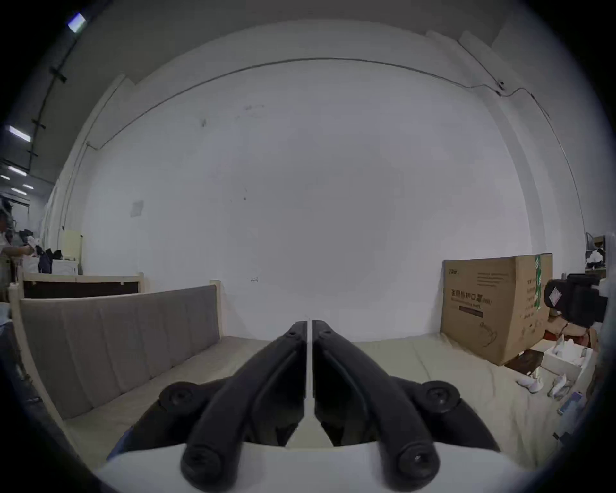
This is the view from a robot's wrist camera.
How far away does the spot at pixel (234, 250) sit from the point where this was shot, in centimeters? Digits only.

115.8

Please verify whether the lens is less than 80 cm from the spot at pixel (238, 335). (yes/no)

No.

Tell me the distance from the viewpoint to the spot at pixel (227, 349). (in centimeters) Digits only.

88.0

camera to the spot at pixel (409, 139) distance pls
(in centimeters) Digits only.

112.0

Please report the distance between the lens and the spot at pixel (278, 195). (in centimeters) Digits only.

117.0

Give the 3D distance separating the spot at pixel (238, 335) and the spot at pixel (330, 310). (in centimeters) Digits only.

65.5

